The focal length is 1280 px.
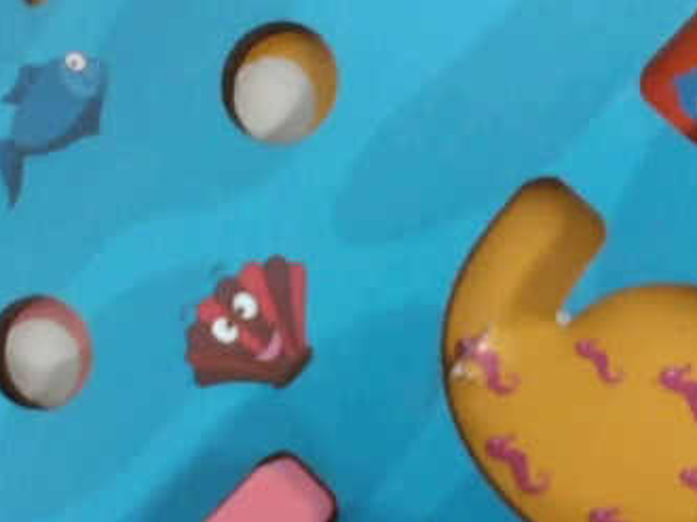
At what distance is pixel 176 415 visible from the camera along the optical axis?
5.33 inches

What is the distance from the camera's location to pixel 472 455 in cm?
12.9

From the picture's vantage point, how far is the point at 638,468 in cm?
12.6

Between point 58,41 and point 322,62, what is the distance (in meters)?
0.03

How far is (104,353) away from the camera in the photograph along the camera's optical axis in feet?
0.45

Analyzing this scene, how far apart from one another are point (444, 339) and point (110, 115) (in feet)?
0.14

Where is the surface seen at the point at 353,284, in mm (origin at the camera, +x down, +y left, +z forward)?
(2, -1, 133)

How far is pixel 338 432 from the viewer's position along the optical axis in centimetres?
13.2

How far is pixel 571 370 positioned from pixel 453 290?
0.047 feet

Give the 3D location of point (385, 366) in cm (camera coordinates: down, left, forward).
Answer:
(1.1, -0.4, 13.1)

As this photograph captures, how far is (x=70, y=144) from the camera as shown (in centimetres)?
14.1

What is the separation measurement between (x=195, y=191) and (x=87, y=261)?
0.047ft

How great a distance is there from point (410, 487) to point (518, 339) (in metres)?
0.02

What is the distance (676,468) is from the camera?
0.13m

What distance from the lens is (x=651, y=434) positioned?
127mm

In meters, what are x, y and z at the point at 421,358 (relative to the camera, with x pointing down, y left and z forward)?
(0.010, -0.007, 0.131)

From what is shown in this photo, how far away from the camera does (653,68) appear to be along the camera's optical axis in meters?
0.13
